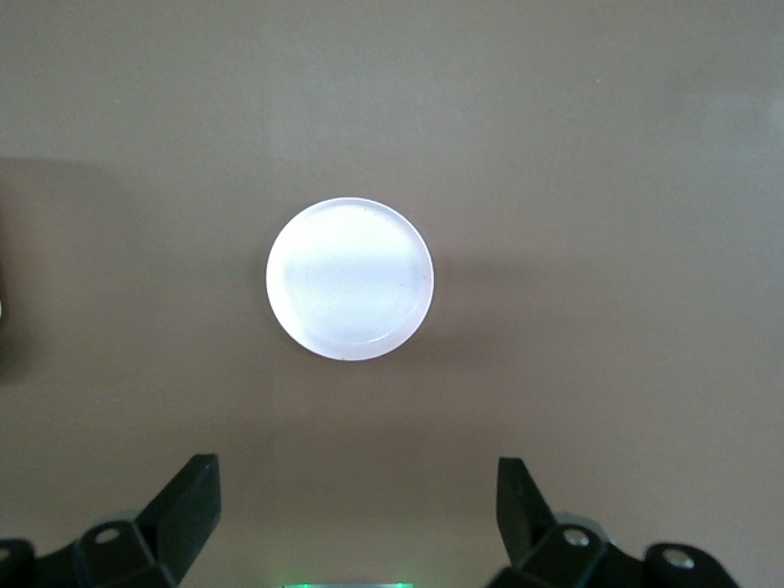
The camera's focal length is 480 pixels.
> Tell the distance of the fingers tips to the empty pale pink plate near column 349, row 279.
15.2 in
